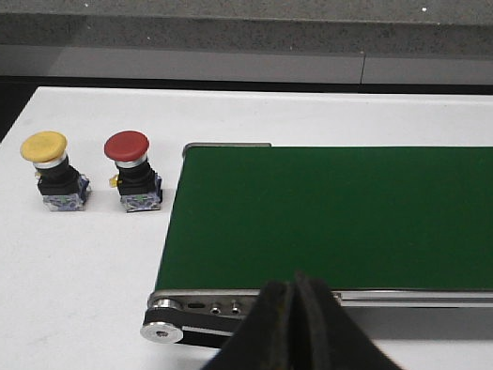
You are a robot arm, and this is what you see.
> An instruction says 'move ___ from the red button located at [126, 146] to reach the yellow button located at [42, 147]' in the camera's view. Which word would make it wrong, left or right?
right
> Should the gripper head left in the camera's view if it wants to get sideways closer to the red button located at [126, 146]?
yes
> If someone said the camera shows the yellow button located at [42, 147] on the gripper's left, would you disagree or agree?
agree
